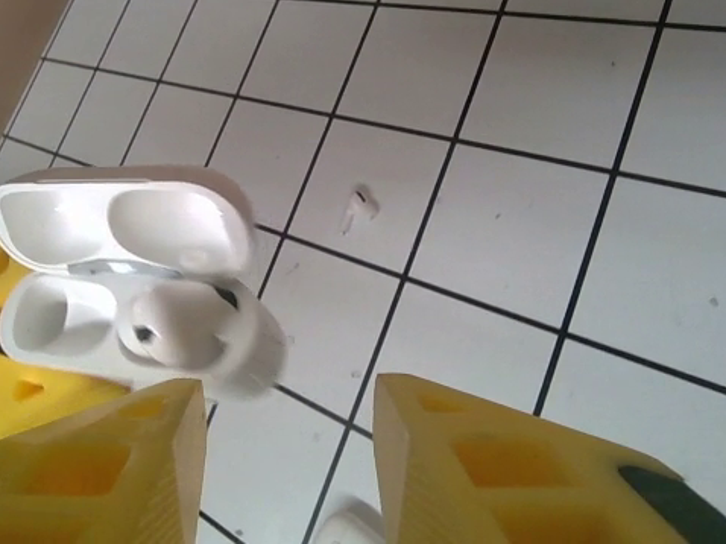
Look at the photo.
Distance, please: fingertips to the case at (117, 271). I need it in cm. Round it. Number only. 5
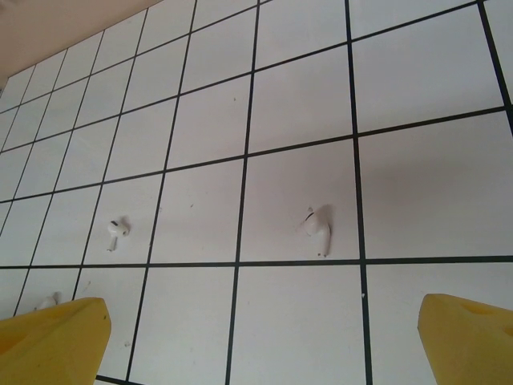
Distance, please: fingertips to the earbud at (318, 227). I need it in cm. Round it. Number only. 15
